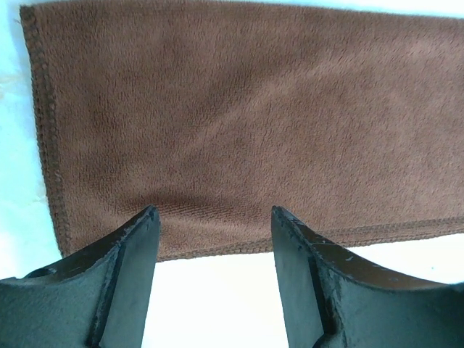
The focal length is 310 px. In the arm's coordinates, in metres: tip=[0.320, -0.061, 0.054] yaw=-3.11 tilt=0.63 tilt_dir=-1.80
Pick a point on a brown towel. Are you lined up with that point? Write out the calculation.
Brown towel: at (223, 109)
Where the gripper would land if it went straight down: (201, 186)
Offset right in the image ≈ 0.013 m
Offset up in the image ≈ 0.047 m
Image right, in the arm's axes = (cos(yaw), sin(yaw)) = (cos(-3.11), sin(-3.11)) = (-1.000, -0.032)
Image up, in the arm's axes = (-sin(yaw), cos(yaw)) = (0.032, -1.000)
Move = offset right * image right + offset up * image up = 0.013 * (-1.000, -0.032) + 0.047 * (0.032, -1.000) = (-0.011, -0.047) m
New position = tip + move = (0.320, -0.061) + (-0.011, -0.047) = (0.309, -0.108) m
Distance to move = sqrt((-0.011)^2 + (-0.047)^2) = 0.048 m
Lined up (within 0.02 m)? 0.048 >= 0.02, so no
